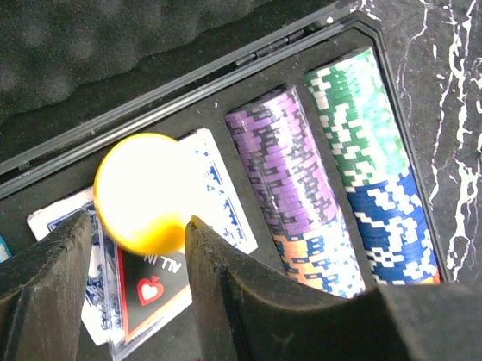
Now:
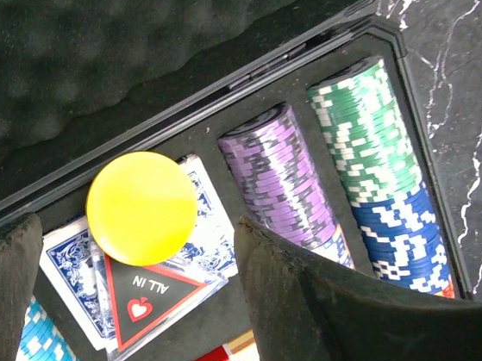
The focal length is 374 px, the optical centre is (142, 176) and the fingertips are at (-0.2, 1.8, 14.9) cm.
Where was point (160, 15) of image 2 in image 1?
out of view
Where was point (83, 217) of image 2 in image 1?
[89, 189]
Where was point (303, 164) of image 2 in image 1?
[309, 140]
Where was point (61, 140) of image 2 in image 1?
[68, 105]
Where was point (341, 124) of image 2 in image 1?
[339, 105]
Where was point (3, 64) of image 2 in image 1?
[19, 8]
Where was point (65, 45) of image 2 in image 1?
out of view
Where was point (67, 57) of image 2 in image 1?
[85, 12]
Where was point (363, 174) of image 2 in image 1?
[359, 156]
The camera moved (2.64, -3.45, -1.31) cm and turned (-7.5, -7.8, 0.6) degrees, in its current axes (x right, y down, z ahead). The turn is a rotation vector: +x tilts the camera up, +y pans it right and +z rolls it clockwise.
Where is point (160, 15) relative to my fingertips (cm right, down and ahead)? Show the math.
In image 1: out of view, so can't triangulate
Depth ≈ 15.5 cm
Right of the camera = (x − centre x) × depth ÷ focal length = (160 − 142) × 15.5 ÷ 374 = 0.7 cm
Down from the camera = (y − centre y) × depth ÷ focal length = (15 − 176) × 15.5 ÷ 374 = -6.7 cm
Offset = (right, down, depth) − fingertips = (0.7, -6.7, 15.5) − (-0.2, 1.8, 14.9) = (0.9, -8.5, 0.6) cm
Between the fingers? no
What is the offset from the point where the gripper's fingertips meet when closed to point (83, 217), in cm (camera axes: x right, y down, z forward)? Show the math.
In image 1: (89, 189)
Lens distortion: small
With the camera's turn undone = (89, 189) rotated by (7.5, 7.8, -0.6) degrees = (140, 140)
Disparity in y = 140 − 217 = -77 px
Pixels from centre = 140 − 176 = -36 px
Depth = (focal length × move down − pixels from centre × move ahead) ÷ disparity = (374 × (-3.45) − (-36) × (-1.31)) ÷ (-77) = (-1290.3 − 47.16) ÷ (-77) = -1337.46 ÷ (-77) = 17.4 cm
Right of the camera = (x − centre x) × depth ÷ focal length = (83 − 142) × 17.4 ÷ 374 = -2.7 cm
Down from the camera = (y − centre y) × depth ÷ focal length = (217 − 176) × 17.4 ÷ 374 = 1.9 cm
Offset = (right, down, depth) − fingertips = (-2.7, 1.9, 17.4) − (-0.2, 1.8, 14.9) = (-2.5, 0.1, 2.5) cm
Between the fingers? no
